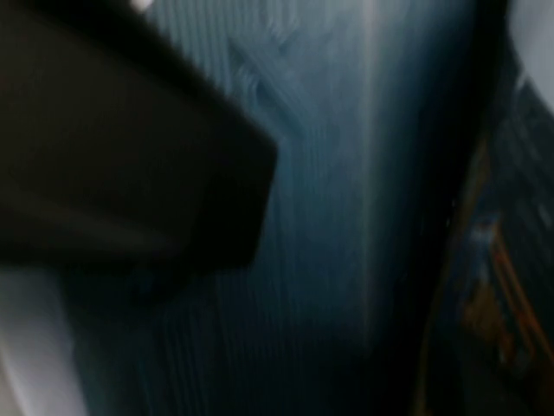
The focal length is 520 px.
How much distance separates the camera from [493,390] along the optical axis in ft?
0.28

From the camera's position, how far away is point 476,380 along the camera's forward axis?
0.285ft

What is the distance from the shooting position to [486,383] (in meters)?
0.09
